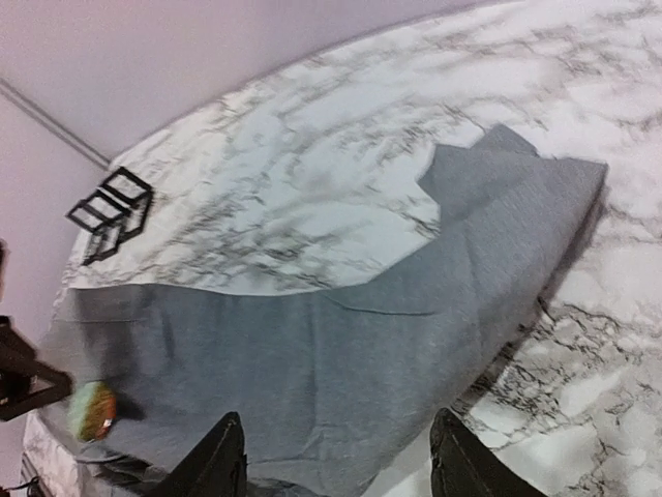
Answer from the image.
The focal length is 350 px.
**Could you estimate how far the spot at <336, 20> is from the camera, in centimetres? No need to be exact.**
40 cm

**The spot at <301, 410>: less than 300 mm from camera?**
yes

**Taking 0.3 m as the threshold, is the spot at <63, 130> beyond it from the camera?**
yes

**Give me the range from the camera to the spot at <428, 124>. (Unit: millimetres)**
292 mm

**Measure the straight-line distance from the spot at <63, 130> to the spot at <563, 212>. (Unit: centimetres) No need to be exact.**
93 cm

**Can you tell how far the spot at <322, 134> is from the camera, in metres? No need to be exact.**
0.36 m

